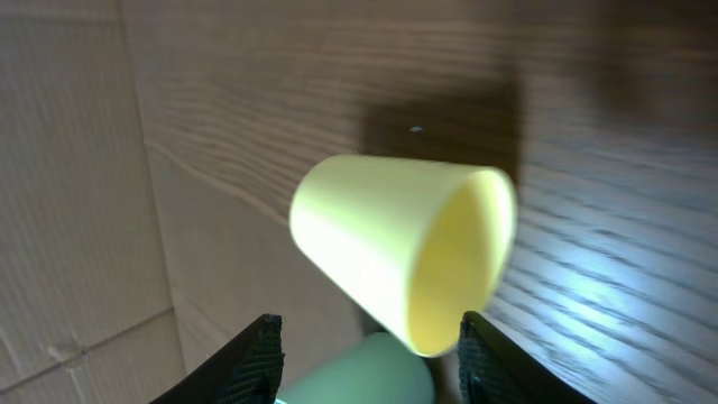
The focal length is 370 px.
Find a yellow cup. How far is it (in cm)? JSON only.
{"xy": [402, 223], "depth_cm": 12.4}
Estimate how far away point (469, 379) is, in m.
0.064
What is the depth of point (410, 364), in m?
0.215
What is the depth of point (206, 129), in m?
0.328
